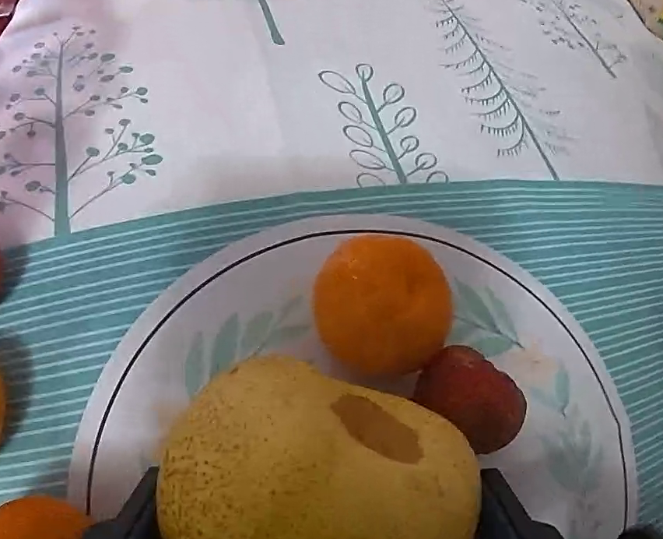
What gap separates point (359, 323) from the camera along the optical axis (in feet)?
0.410

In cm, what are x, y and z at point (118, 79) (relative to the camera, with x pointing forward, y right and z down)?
(18.6, -9.1, -8.8)

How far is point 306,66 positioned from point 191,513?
7.48 inches

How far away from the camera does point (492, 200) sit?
0.192 m

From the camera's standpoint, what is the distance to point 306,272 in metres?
0.161

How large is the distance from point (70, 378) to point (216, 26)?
175mm

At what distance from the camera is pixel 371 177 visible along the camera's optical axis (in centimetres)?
18.4

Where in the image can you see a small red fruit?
[471,398]

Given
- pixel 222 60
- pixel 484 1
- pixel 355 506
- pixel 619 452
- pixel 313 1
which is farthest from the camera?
pixel 484 1

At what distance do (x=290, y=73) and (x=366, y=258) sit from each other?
11.5cm

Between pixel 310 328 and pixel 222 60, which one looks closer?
pixel 310 328

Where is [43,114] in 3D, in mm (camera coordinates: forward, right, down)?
(172, -120, -72)

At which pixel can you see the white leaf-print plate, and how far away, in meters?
(569,441), 0.153 meters

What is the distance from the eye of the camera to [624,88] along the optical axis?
0.269m

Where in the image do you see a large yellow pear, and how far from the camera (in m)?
[320,495], 0.072 m

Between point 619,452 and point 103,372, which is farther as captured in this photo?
point 619,452

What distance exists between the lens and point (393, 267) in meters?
0.128

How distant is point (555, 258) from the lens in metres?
0.186

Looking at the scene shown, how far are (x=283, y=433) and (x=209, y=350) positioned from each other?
0.235ft

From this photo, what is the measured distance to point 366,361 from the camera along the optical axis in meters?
0.128
